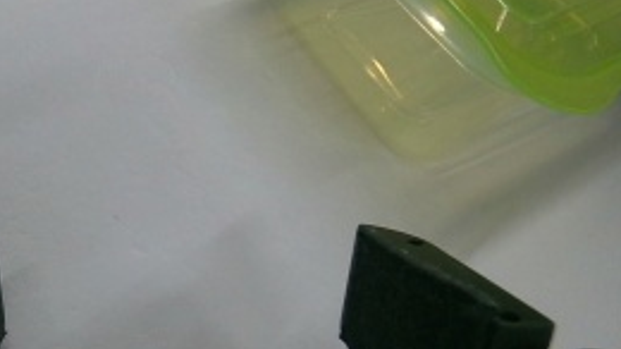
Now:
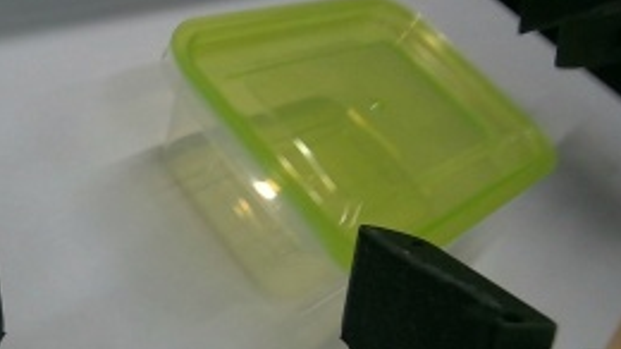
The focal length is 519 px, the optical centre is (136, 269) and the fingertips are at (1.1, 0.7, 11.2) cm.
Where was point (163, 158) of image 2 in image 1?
[273, 4]
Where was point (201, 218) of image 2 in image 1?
[320, 70]
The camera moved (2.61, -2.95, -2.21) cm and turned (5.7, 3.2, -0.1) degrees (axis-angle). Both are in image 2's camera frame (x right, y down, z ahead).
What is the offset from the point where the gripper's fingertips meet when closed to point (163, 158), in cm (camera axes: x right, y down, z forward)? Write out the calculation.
Match in image 1: (273, 4)
Lens distortion: small
With the camera's turn undone = (273, 4) rotated by (-5.7, -3.2, 0.1) degrees = (238, 69)
Disparity in y = 69 - 158 = -89 px
Pixels from centre = 69 - 269 = -200 px
Depth = (focal length × move down - pixels from centre × move ahead) / disparity = (519 × (-2.95) - (-200) × (-2.21)) / (-89) = (-1531.05 - 442) / (-89) = -1973.05 / (-89) = 22.2 cm
Right of the camera = (x - centre x) × depth / focal length = (163 - 136) × 22.2 / 519 = 1.2 cm
Down from the camera = (y - centre y) × depth / focal length = (158 - 269) × 22.2 / 519 = -4.7 cm
From the fingertips = (right, down, depth) - fingertips = (1.2, -4.7, 22.2) - (1.1, 0.7, 11.2) = (0.1, -5.4, 11.0) cm
Between the fingers? no
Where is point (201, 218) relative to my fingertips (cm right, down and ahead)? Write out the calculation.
Match in image 1: (320, 70)
Lens distortion: small
With the camera's turn undone = (320, 70) rotated by (-5.7, -3.2, 0.1) degrees = (283, 130)
Disparity in y = 130 - 218 = -88 px
Pixels from centre = 130 - 269 = -139 px
Depth = (focal length × move down - pixels from centre × move ahead) / disparity = (519 × (-2.95) - (-139) × (-2.21)) / (-88) = (-1531.05 - 307.19) / (-88) = -1838.24 / (-88) = 20.9 cm
Right of the camera = (x - centre x) × depth / focal length = (201 - 136) × 20.9 / 519 = 2.6 cm
Down from the camera = (y - centre y) × depth / focal length = (218 - 269) × 20.9 / 519 = -2.1 cm
From the fingertips = (right, down, depth) - fingertips = (2.6, -2.1, 20.9) - (1.1, 0.7, 11.2) = (1.5, -2.8, 9.7) cm
Between the fingers? no
